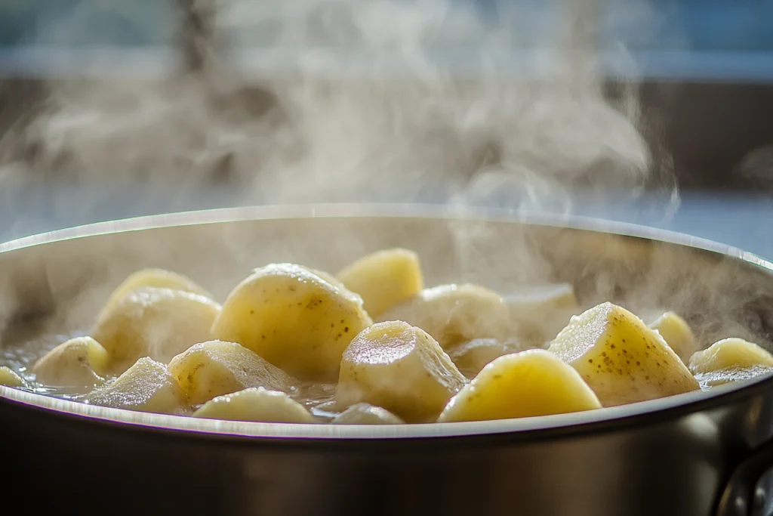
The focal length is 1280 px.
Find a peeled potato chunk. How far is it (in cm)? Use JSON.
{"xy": [521, 389], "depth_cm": 40.1}
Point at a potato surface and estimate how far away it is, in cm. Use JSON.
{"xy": [293, 319], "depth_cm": 49.3}
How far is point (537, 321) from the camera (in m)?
0.566
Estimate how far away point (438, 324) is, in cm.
54.0
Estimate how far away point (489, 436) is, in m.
0.343
